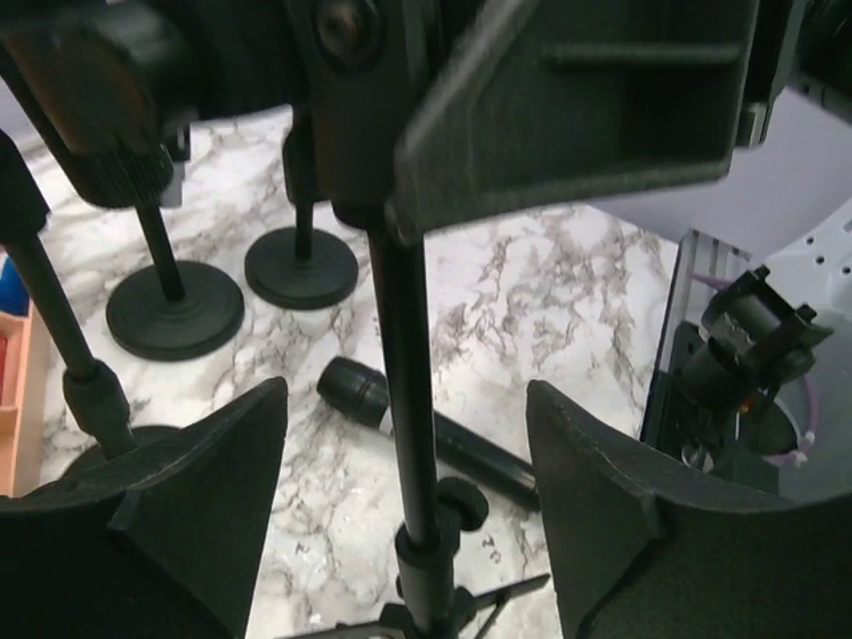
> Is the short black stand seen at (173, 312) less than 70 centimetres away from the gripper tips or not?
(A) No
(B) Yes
(B)
